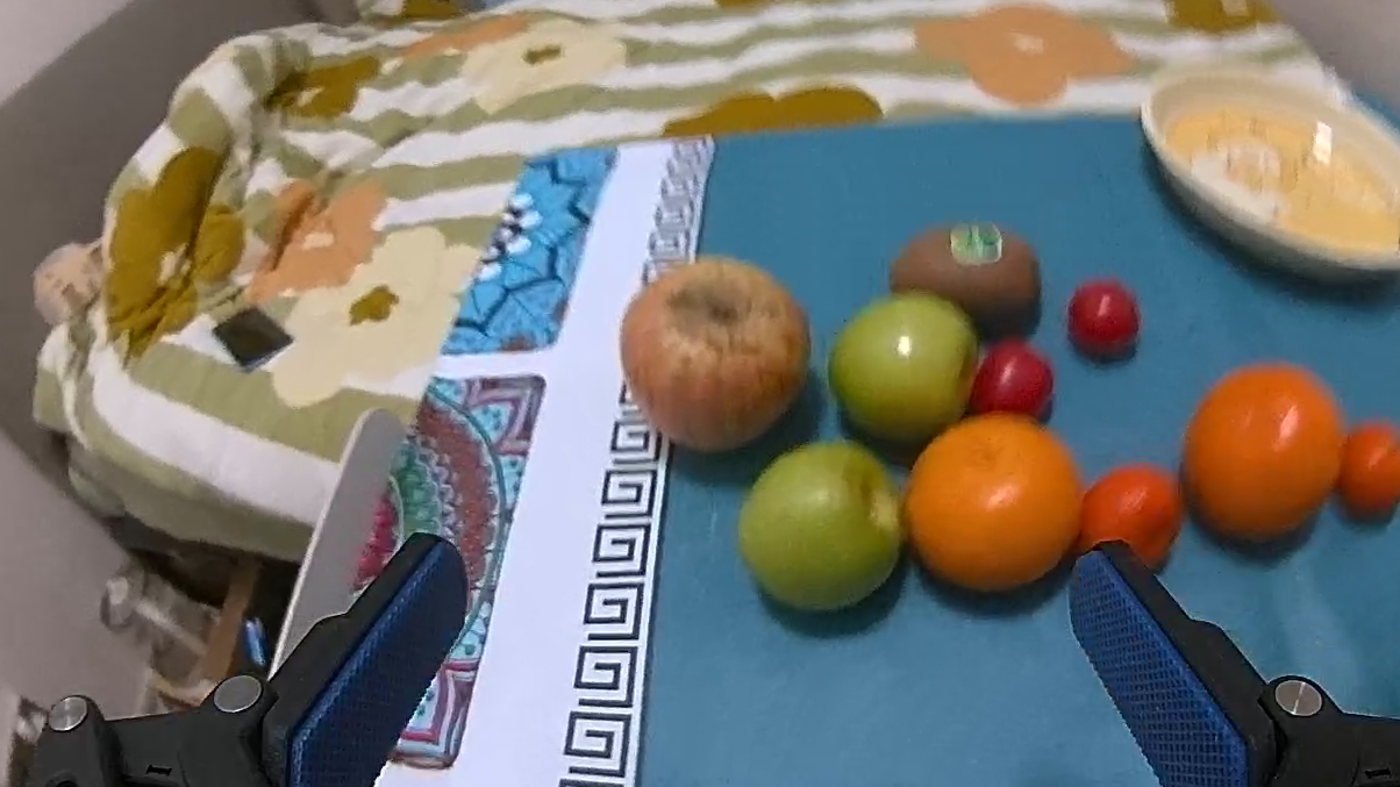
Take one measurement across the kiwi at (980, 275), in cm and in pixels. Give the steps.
Physical size ≈ 6.0 cm
Endpoints: (908, 242), (1037, 301)
Apparent size = sqrt((1037 - 908)^2 + (301 - 242)^2) = 142 px
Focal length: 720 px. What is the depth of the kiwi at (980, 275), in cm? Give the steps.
Distance from the camera = focal length * physical size / apparent size = 720 * 6.0 / 142 = 30.4 cm
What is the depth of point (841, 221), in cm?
36.8
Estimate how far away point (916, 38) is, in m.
0.891
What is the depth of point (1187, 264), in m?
0.311
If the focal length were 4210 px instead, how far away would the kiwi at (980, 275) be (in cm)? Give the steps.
Distance from the camera = focal length * physical size / apparent size = 4210 * 6.0 / 142 = 177.9 cm
